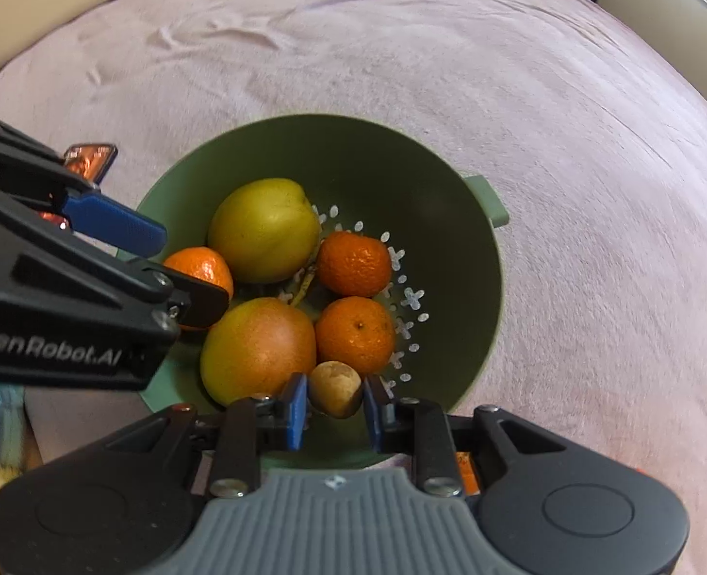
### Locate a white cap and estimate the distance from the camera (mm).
not found

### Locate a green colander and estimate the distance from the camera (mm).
(366, 159), 221 millimeters

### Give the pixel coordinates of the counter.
can't see any counter

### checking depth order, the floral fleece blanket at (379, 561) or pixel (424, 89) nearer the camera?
not in view

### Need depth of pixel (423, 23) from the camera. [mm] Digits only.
434

